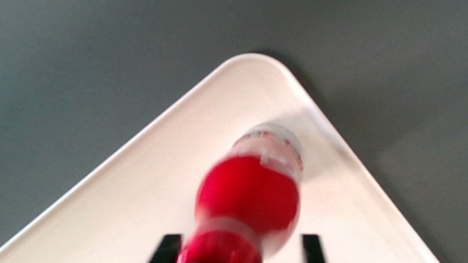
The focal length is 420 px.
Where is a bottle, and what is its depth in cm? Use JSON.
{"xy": [249, 202], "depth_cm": 16.6}
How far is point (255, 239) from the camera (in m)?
0.139
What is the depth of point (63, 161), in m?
0.320
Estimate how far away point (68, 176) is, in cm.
32.1
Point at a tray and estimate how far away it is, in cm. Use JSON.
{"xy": [105, 222], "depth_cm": 32.0}
